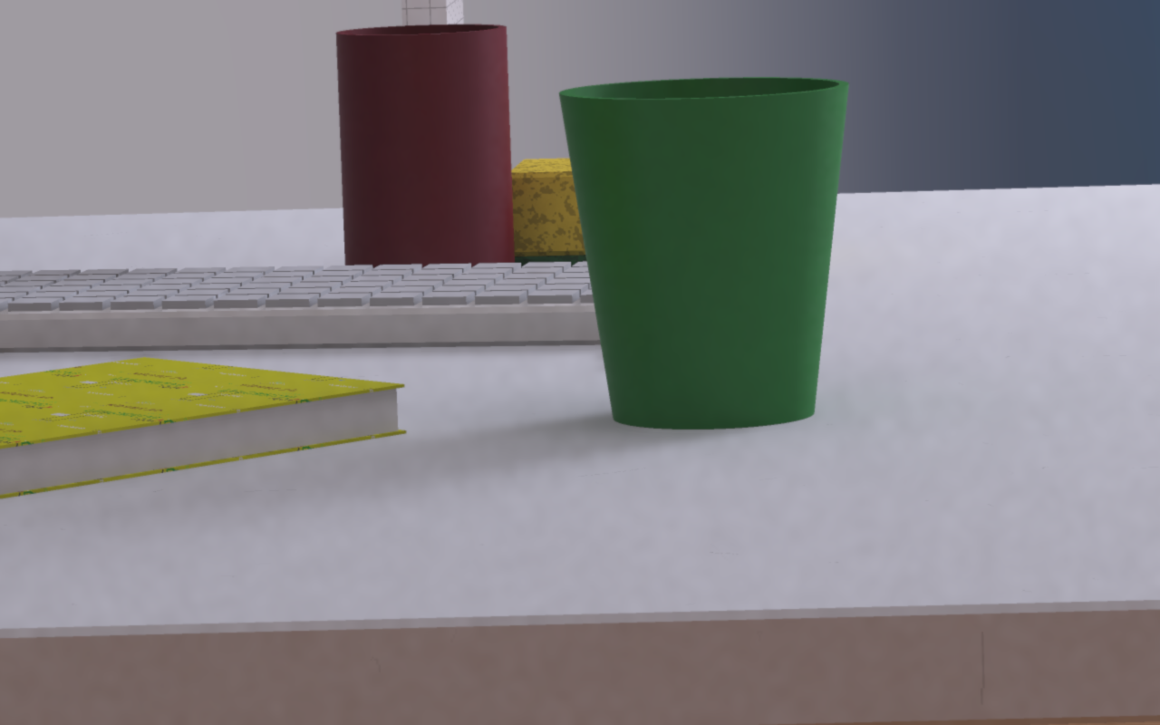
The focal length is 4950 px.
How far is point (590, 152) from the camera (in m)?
1.52
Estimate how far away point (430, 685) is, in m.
1.21
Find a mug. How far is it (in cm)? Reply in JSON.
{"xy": [425, 145], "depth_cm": 192.9}
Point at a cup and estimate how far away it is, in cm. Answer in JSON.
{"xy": [708, 242], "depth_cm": 150.4}
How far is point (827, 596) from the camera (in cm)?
121.8
